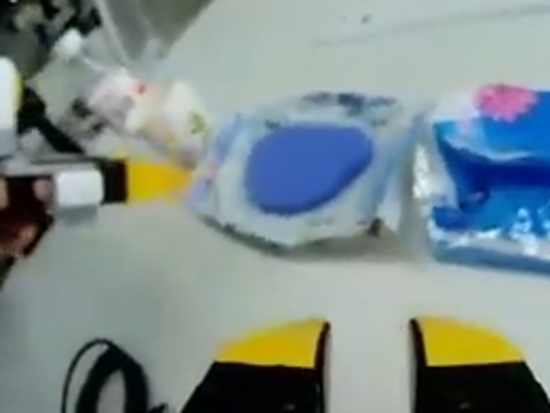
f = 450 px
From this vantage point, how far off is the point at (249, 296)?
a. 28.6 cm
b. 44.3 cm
a
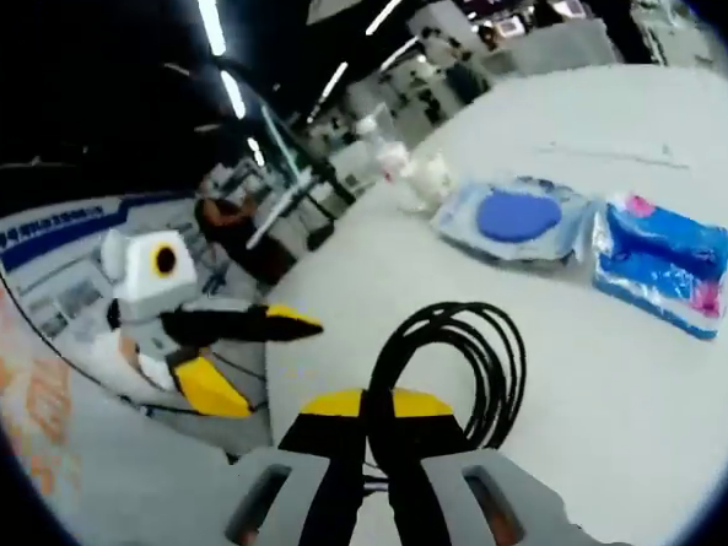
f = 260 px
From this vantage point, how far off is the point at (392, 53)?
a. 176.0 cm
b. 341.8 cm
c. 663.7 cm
b
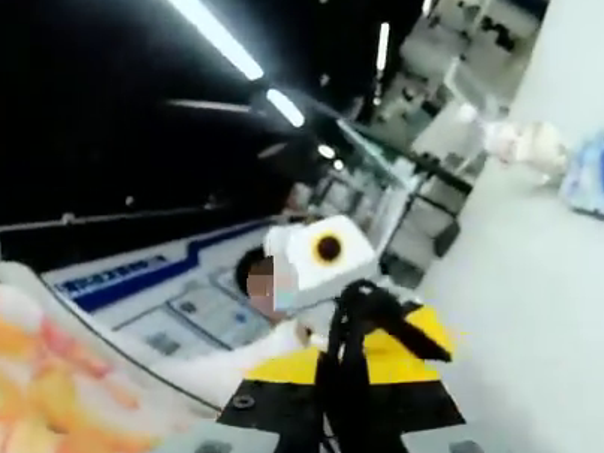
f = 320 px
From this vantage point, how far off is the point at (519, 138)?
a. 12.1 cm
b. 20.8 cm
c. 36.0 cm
c
